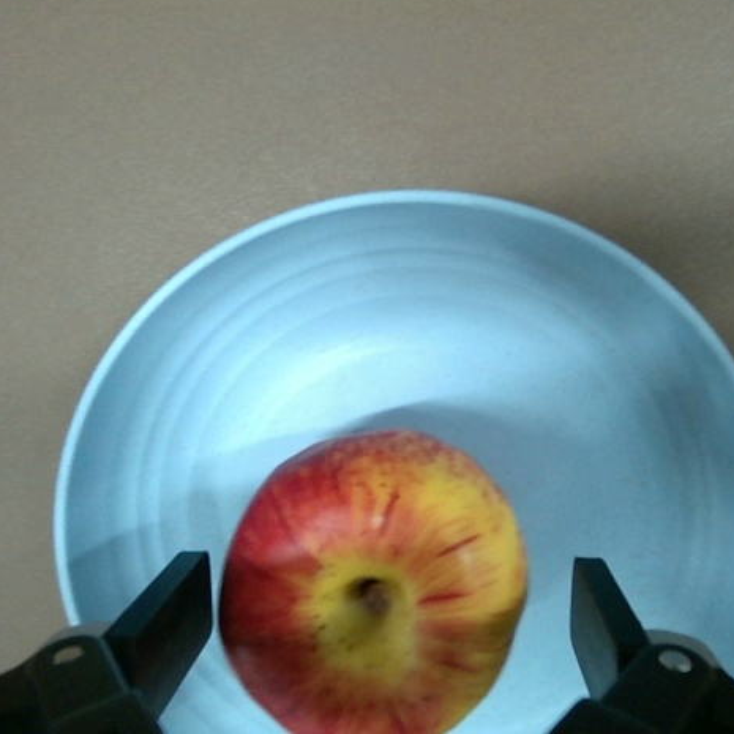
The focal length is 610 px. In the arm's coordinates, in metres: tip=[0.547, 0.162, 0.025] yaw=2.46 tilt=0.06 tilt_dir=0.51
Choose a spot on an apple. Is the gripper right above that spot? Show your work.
Apple: at (374, 576)
Spot straight below the gripper: (392, 593)
Error right in the image ≈ -0.001 m
Error up in the image ≈ 0.020 m
Image right, in the arm's axes = (cos(yaw), sin(yaw)) = (cos(2.46), sin(2.46)) = (-0.777, 0.630)
Image up, in the arm's axes = (-sin(yaw), cos(yaw)) = (-0.630, -0.777)
Move = error right * image right + error up * image up = -0.001 * (-0.777, 0.630) + 0.020 * (-0.630, -0.777) = (-0.012, -0.016) m
New position = tip + move = (0.547, 0.162) + (-0.012, -0.016) = (0.535, 0.146) m
Distance to move = sqrt((-0.012)^2 + (-0.016)^2) = 0.02000 m
Lined up (within 0.02 m)? 0.02000 >= 0.02, so no
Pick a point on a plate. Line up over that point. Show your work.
Plate: at (480, 322)
Spot straight below the gripper: (392, 593)
Error right in the image ≈ 0.025 m
Error up in the image ≈ 0.071 m
Image right, in the arm's axes = (cos(yaw), sin(yaw)) = (cos(2.46), sin(2.46)) = (-0.777, 0.630)
Image up, in the arm's axes = (-sin(yaw), cos(yaw)) = (-0.630, -0.777)
Move = error right * image right + error up * image up = 0.025 * (-0.777, 0.630) + 0.071 * (-0.630, -0.777) = (-0.064, -0.039) m
New position = tip + move = (0.547, 0.162) + (-0.064, -0.039) = (0.483, 0.123) m
Distance to move = sqrt((-0.064)^2 + (-0.039)^2) = 0.075 m
Already lined up (within 0.02 m)? 0.075 >= 0.02, so no
